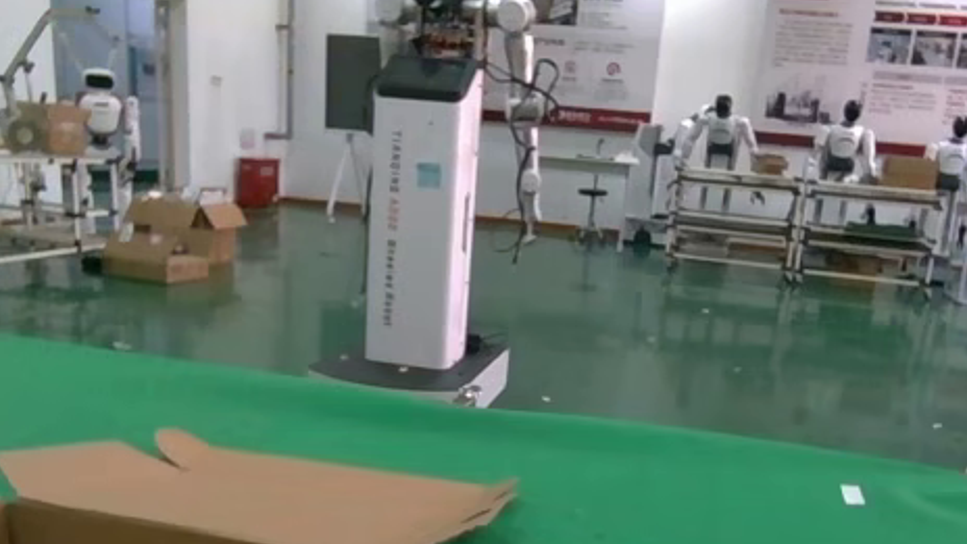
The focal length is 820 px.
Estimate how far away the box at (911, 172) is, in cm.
549.7
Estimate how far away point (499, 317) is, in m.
4.42
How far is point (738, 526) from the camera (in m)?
0.63
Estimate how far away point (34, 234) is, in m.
4.91
